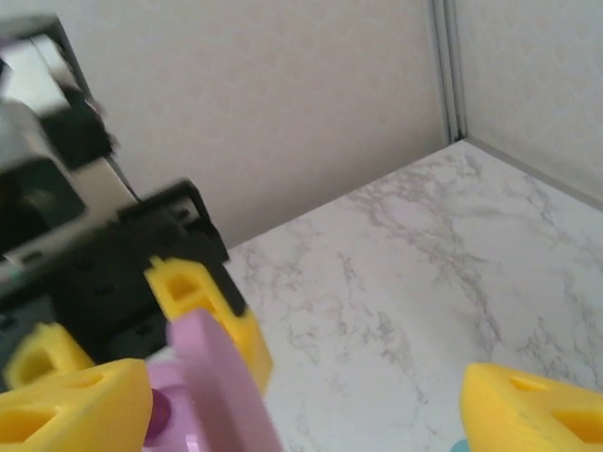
### distance camera the spot at x=179, y=173
Report lengths in metres.
about 0.742 m

### How much distance separates the camera from the spot at x=333, y=194? Report lengths in metres.
about 0.876 m

### Distance, the spot at x=333, y=194 to the spot at x=477, y=66? Report lengths in metres.
about 0.353 m

### Estimate the camera's range to the spot at x=459, y=7. Report lengths in metres.
about 0.710 m

### If you stretched a string from the spot at x=90, y=296 straight to the spot at x=219, y=319, how long would it be? Report lengths in metres.
about 0.063 m

### Need depth of the spot at x=477, y=66 from the camera. Report lengths in metres.
about 0.738 m

### i need the depth for the spot at x=219, y=319
Report lengths in metres.
about 0.150 m

